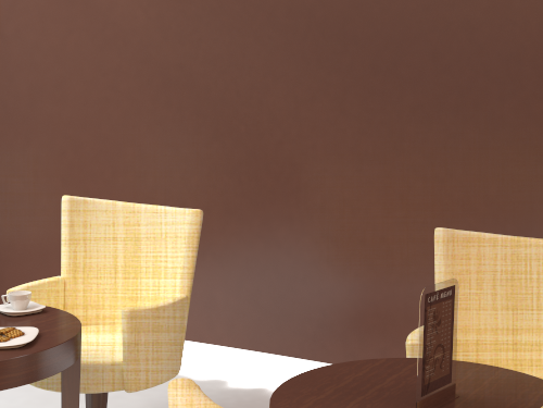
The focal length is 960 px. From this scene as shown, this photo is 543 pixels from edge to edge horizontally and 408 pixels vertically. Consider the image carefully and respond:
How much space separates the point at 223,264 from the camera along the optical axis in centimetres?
528

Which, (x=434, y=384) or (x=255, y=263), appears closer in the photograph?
(x=434, y=384)

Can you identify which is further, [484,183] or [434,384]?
[484,183]

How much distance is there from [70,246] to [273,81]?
1.40 metres

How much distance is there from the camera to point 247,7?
5.06 metres

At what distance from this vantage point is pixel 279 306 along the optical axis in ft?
16.9

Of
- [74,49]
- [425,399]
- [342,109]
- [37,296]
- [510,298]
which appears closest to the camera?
[425,399]

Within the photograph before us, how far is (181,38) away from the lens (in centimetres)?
527

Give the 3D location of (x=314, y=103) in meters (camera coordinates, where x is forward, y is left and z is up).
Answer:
(4.92, -0.22, 0.51)

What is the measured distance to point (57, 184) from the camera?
18.8ft

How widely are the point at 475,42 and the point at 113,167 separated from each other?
223 cm

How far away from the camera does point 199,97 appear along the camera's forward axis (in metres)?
5.25

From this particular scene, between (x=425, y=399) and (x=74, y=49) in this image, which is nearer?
(x=425, y=399)

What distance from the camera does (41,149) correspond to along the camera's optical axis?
5.76 metres

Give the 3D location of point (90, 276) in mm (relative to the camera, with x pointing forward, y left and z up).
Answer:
(4315, 775, -310)

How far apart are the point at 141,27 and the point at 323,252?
1.62 metres

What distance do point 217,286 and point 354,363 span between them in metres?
2.36

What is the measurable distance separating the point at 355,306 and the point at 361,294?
71 mm

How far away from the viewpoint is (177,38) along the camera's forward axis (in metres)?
5.28

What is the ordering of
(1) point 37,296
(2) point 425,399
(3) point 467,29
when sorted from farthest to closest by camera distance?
1. (3) point 467,29
2. (1) point 37,296
3. (2) point 425,399

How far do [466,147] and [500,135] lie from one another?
0.60 ft

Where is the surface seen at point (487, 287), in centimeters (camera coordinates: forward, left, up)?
(360, -81, -32)

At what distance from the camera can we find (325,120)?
490 centimetres
